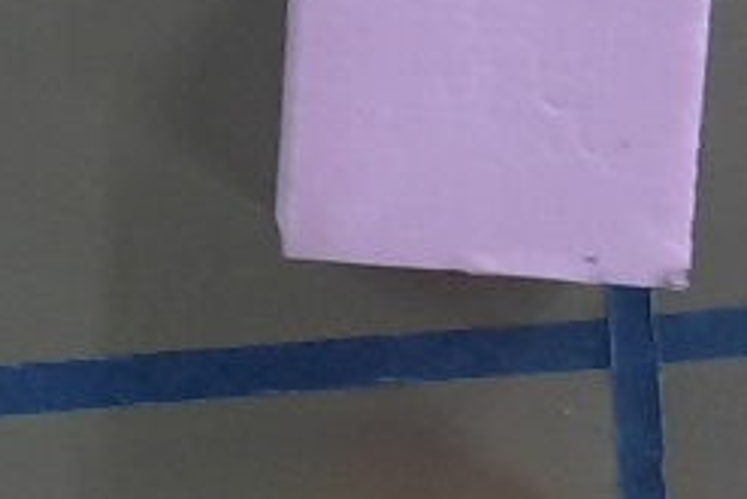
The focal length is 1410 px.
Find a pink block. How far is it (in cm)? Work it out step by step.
Pixel: (491, 107)
Edge pixels: (287, 56), (700, 87)
Size in pixels = √((700 - 287)² + (87 - 56)²) = 414 px
True size ≈ 6.4 cm
Depth = focal length · true size / size in pixels = 1410 · 6.4 / 414 = 21.8 cm
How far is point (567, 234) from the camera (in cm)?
21.7
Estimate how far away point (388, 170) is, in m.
0.214
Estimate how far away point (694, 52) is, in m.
0.217
